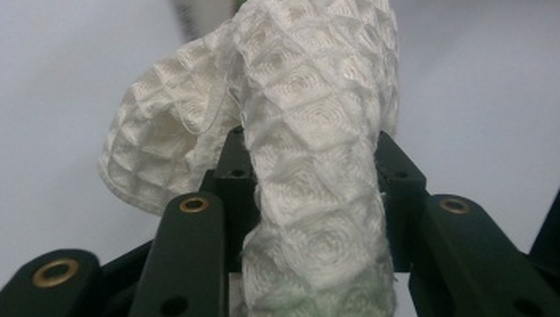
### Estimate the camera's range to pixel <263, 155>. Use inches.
Its depth is about 3.0 inches.

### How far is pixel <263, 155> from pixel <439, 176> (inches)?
I get 6.3 inches.

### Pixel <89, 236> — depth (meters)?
Approximately 0.180 meters.

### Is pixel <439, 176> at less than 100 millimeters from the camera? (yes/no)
No

